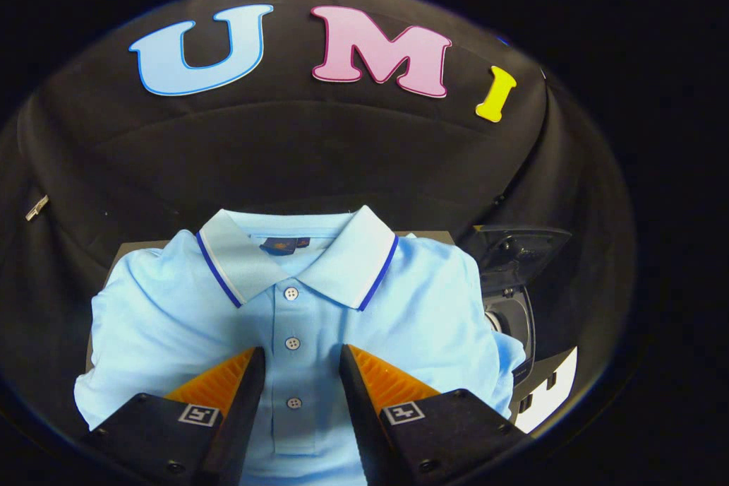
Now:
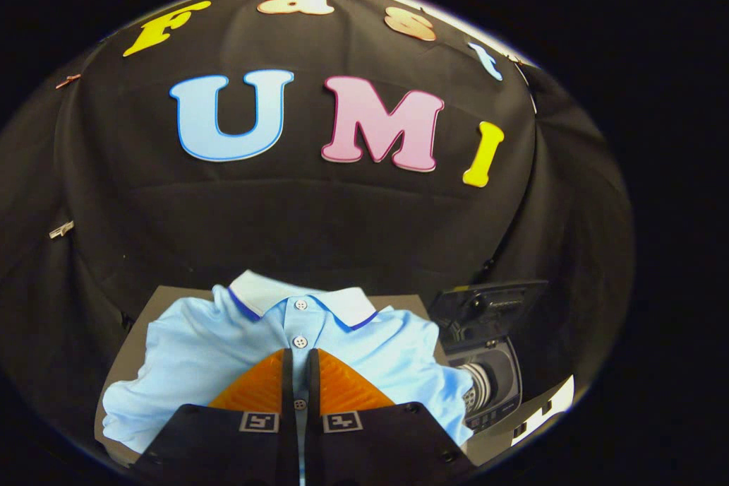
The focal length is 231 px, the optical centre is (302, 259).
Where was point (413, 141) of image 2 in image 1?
[420, 68]
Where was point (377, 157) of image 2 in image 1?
[380, 79]
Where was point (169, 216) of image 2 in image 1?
[144, 162]
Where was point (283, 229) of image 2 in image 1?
[273, 158]
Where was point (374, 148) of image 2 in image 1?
[375, 70]
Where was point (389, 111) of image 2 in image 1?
[390, 38]
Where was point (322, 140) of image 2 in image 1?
[312, 63]
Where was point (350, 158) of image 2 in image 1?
[347, 78]
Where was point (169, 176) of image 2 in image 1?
[137, 120]
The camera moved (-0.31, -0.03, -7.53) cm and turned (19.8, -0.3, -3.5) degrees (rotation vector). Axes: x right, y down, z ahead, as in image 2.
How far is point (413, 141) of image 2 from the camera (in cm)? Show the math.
Match in image 1: (420, 68)
Lens distortion: too large to triangulate
Depth ≈ 52.6 cm
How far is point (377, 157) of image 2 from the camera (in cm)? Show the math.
Match in image 1: (380, 79)
Lens distortion: too large to triangulate
Depth ≈ 56.0 cm
